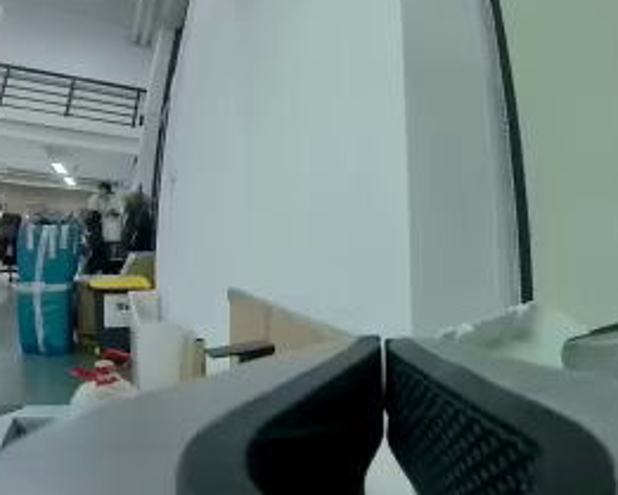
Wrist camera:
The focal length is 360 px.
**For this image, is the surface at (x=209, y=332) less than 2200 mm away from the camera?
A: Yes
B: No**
A

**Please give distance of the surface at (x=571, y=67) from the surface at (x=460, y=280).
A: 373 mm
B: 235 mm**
A

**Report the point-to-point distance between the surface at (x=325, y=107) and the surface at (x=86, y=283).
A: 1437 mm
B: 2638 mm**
B

